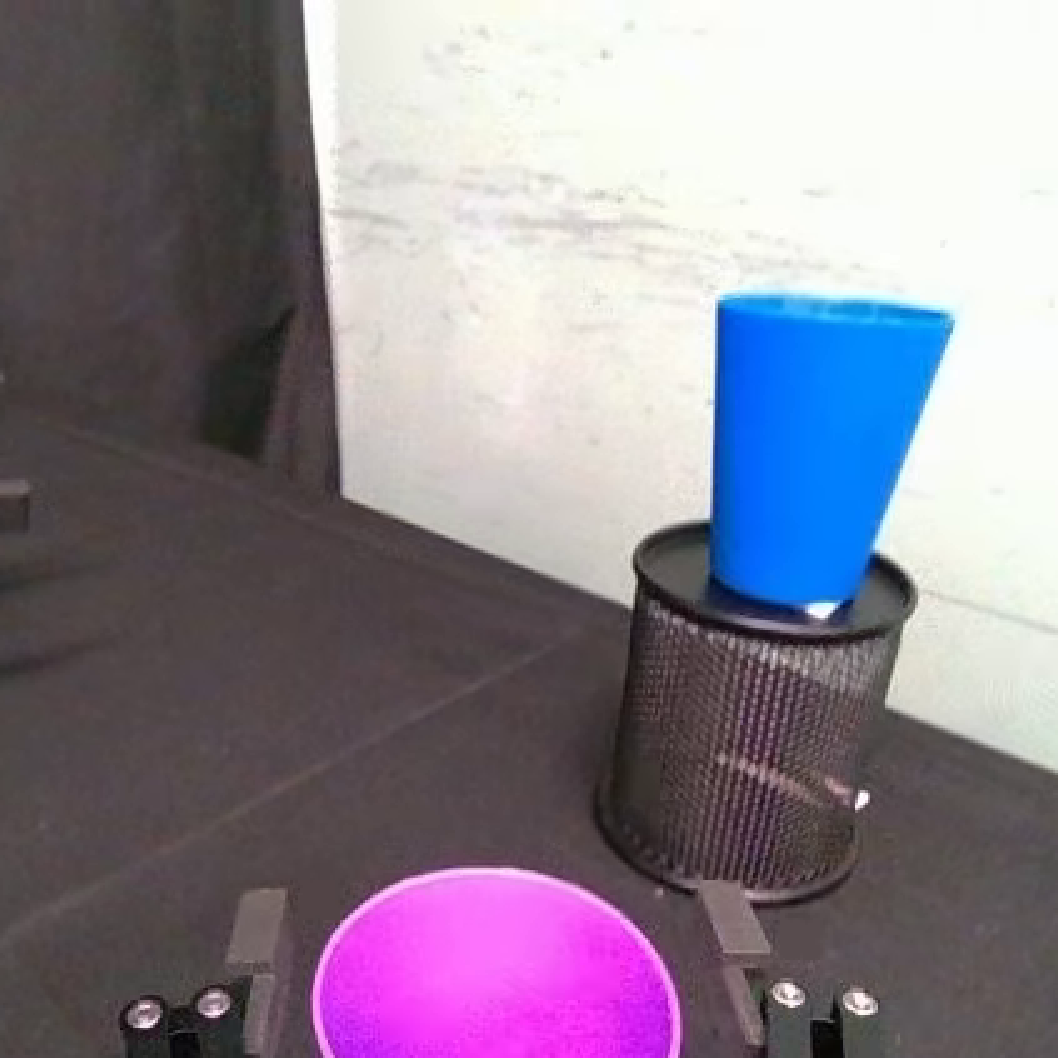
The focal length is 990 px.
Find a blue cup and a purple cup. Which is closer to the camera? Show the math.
Blue cup: at (824, 381), depth ≈ 25.4 cm
Purple cup: at (478, 989), depth ≈ 20.3 cm
Compare the depths: 20.3 < 25.4
Answer: purple cup
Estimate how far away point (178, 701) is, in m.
0.410
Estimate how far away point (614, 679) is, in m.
0.441
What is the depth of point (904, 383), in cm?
25.3
